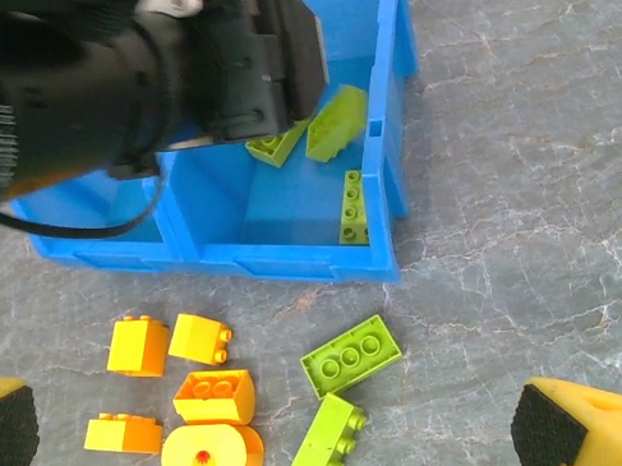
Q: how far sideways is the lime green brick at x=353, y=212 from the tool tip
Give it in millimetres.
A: Right by 61 mm.
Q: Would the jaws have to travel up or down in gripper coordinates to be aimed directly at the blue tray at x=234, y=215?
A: Down.
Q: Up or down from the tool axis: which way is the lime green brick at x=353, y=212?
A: Down.
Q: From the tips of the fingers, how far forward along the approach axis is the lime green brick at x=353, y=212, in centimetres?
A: 27.5 cm.
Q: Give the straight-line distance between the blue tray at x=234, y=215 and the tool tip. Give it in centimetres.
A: 32.5 cm.
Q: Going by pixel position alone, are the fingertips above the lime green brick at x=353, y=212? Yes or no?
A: No.
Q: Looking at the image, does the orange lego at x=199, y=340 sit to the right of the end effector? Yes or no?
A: No.
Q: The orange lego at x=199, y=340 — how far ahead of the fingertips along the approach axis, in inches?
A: 8.9 in.
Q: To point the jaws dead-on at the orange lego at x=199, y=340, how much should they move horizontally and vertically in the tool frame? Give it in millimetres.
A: Left by 55 mm / down by 177 mm.
